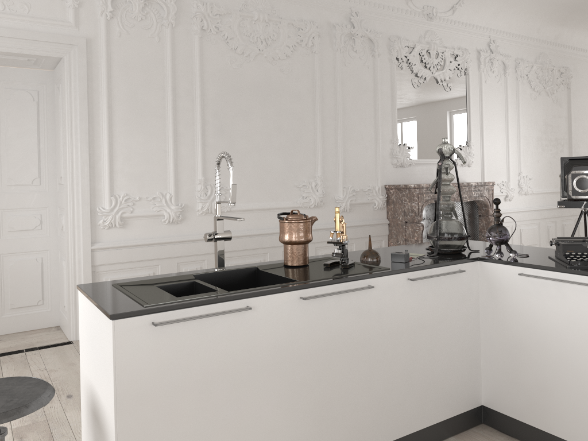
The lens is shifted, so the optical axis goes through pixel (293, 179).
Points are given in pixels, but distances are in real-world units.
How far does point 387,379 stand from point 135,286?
47.6 inches

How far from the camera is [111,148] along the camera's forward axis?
4517 mm

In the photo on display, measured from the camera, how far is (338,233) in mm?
2481

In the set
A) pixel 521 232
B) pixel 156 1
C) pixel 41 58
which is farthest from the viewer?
pixel 521 232

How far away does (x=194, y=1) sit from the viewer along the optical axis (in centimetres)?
496

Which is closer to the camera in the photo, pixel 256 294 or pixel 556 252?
pixel 256 294

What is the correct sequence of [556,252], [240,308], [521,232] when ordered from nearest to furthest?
[240,308] < [556,252] < [521,232]

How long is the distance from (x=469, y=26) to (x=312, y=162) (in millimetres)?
3324

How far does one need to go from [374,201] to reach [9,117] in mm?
3956

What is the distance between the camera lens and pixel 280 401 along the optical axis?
6.65 feet

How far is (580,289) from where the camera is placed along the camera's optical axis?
224cm

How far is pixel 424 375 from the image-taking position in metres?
2.46

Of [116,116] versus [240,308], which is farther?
[116,116]

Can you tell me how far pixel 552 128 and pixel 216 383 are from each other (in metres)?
7.95

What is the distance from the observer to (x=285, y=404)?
2.04 meters

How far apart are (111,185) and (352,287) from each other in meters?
2.98

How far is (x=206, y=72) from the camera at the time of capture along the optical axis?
5.02 m

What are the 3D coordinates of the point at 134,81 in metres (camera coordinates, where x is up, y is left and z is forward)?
(0.90, 1.46, 4.64)

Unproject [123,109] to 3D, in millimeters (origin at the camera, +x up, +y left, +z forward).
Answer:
(637, 1543, 4585)

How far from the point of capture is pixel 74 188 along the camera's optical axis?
4.34 m

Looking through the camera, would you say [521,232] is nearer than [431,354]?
No

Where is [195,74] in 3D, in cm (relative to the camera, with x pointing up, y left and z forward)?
(103, 96, 496)

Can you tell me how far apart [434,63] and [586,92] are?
384 cm
